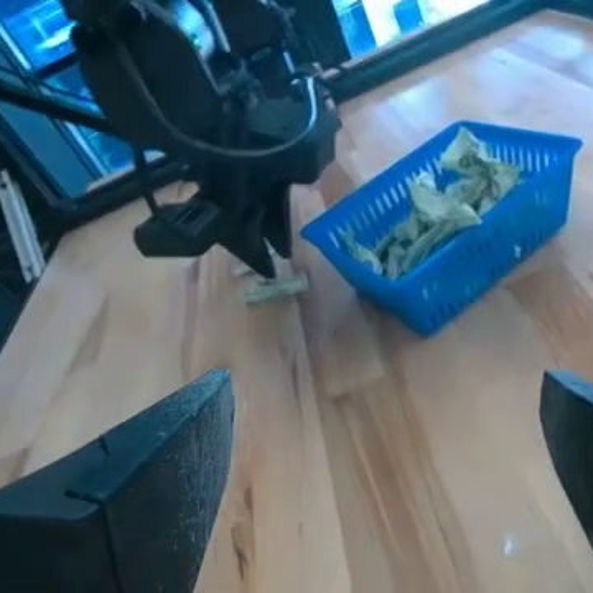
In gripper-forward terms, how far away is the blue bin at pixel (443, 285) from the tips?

19.8cm

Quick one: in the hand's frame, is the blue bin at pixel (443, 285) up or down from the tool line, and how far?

4.6cm down

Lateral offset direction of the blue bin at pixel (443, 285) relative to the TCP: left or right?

right

